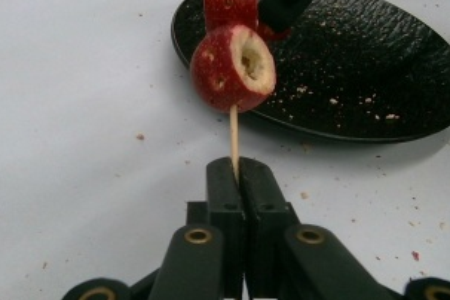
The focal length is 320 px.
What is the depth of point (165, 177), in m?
0.170
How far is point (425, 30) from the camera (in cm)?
25.4
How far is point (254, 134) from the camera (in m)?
0.196
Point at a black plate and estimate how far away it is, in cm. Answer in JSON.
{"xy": [373, 85], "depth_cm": 22.3}
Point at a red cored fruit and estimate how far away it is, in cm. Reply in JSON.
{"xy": [233, 72], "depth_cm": 8.5}
